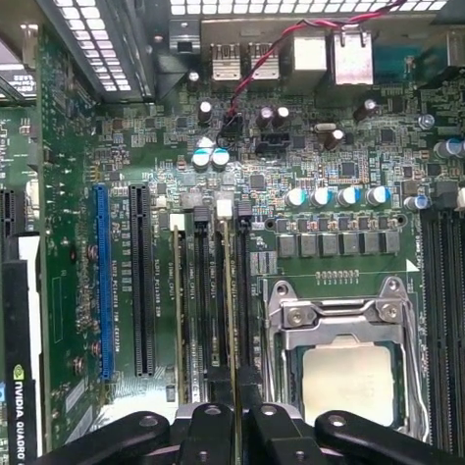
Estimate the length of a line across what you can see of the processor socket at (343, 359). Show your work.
Physical size ≈ 7.7 cm
Edges: (263, 362), (419, 358)
Size in the image = √((419 - 263)² + (362 - 358)²) = 156 px
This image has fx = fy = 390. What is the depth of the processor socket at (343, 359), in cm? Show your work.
Distance = focal length × physical size / size in the image = 390 × 7.7 / 156 = 19.2 cm
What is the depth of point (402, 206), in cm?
19.5
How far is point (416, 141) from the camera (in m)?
0.196
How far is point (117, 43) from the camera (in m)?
0.138
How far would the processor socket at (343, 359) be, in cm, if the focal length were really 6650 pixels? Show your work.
Distance = focal length × physical size / size in the image = 6650 × 7.7 / 156 = 328.2 cm
